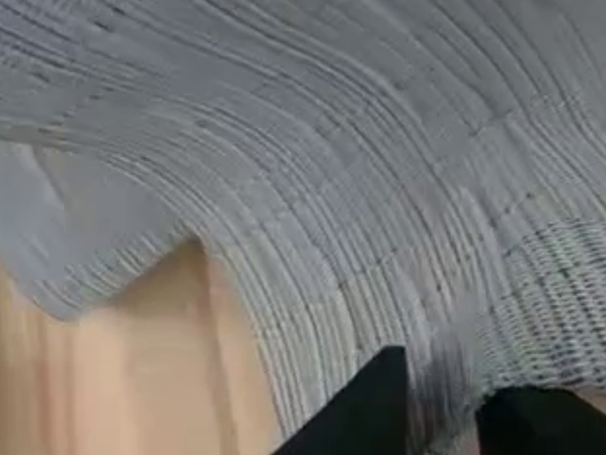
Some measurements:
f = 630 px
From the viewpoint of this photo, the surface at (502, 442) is 0.084 metres away.
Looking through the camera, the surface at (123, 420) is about 0.217 metres away.
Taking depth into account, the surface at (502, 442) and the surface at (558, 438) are 0.018 metres apart.
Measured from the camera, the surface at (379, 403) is 0.078 metres away.
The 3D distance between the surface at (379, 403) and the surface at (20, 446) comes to 0.210 metres.
